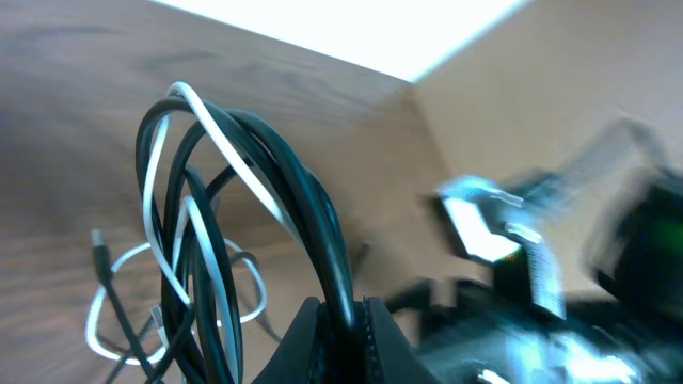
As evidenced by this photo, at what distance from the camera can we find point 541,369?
0.146 metres

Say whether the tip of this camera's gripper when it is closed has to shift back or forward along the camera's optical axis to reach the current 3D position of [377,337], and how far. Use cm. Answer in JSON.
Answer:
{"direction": "back", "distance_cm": 2.6}

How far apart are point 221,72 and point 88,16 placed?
0.484 ft

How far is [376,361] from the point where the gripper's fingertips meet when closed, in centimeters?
3.3

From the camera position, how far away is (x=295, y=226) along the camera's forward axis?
95mm

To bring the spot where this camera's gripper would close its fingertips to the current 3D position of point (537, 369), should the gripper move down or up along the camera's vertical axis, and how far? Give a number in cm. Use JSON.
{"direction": "down", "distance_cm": 4.1}

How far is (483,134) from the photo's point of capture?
33.16 inches

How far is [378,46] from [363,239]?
17.45 inches

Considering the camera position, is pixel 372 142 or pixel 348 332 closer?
pixel 348 332

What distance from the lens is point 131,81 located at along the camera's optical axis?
35.8 centimetres

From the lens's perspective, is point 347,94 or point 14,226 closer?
point 14,226

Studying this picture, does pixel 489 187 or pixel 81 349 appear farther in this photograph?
pixel 81 349

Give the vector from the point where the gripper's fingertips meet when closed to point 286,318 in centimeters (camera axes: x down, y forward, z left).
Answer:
(10.4, 28.4, 6.2)

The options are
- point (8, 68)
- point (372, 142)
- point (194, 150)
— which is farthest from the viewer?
point (372, 142)

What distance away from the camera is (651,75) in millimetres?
653

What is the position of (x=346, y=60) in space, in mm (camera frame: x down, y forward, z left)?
(-282, 736, -5)

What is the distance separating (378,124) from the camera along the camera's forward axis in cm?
72.5

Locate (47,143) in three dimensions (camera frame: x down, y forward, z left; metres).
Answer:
(-0.041, 0.282, 0.244)

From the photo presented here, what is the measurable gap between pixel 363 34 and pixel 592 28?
0.472m

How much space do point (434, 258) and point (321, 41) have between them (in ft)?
1.526

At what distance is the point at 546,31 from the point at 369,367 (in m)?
0.901

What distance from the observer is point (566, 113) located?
0.737 m

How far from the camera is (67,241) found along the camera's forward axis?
26.5cm

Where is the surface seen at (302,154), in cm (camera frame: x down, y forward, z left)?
(-5.7, 51.1, 6.1)

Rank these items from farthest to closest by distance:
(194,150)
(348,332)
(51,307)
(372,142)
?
(372,142) > (194,150) > (51,307) > (348,332)

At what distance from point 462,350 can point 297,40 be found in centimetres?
59.5

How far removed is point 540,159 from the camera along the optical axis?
771mm
